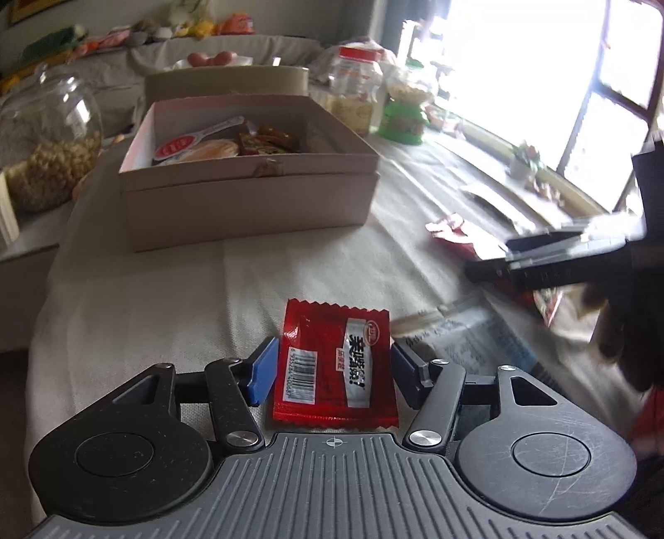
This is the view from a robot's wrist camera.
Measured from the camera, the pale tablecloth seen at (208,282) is 7.6 inches away.
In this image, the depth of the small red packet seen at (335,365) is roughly 5.4 inches.
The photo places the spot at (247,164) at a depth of 8.0 inches.
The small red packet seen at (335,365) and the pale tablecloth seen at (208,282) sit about 4.2 inches from each other.
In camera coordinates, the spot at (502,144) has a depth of 100.7 inches.
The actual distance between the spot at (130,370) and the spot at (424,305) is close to 7.4 inches.
